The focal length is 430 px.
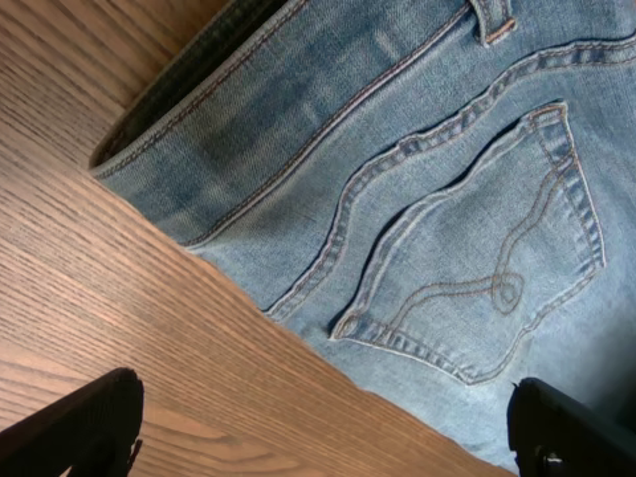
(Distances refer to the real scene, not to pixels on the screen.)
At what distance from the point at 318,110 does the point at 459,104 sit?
5.3cm

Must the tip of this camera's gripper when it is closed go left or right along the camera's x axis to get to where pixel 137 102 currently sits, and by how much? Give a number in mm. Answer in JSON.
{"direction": "left", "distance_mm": 67}

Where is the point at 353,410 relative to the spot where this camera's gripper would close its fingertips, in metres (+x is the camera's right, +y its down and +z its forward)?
(0.023, 0.084, 0.199)

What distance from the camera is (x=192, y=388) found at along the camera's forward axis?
249 mm

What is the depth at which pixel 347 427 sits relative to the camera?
0.303 meters

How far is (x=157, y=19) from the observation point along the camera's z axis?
0.505 ft

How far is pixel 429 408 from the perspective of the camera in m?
0.251

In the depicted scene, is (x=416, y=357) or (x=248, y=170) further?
(x=416, y=357)

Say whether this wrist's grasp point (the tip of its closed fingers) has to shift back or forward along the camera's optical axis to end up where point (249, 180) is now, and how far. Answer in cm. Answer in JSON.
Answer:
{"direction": "forward", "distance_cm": 5.0}

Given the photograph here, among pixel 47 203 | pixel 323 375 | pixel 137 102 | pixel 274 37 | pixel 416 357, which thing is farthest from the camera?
pixel 323 375

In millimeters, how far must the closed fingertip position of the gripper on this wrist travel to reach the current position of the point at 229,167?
80

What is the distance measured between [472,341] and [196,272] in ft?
0.500

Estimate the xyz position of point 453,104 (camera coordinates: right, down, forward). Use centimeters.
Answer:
(4.9, -4.8, 15.3)

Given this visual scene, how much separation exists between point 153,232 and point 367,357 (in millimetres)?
118

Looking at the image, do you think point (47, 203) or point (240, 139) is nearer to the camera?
point (240, 139)

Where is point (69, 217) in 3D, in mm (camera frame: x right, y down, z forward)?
(-105, -9, 183)

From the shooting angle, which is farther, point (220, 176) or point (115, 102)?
point (115, 102)

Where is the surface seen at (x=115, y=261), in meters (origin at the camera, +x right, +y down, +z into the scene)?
(-0.092, 0.011, 0.198)

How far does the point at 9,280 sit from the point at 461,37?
8.12 inches

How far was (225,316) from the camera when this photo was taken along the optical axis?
8.97 inches

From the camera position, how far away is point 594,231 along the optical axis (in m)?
0.219

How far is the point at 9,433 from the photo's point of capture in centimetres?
6.3

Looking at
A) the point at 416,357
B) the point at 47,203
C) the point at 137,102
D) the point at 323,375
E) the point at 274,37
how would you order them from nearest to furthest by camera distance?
the point at 274,37
the point at 137,102
the point at 47,203
the point at 416,357
the point at 323,375

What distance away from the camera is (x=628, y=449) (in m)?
0.061

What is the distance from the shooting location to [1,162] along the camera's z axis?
16.6 centimetres

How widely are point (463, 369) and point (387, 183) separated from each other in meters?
0.134

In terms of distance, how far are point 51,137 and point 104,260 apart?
5.8 cm
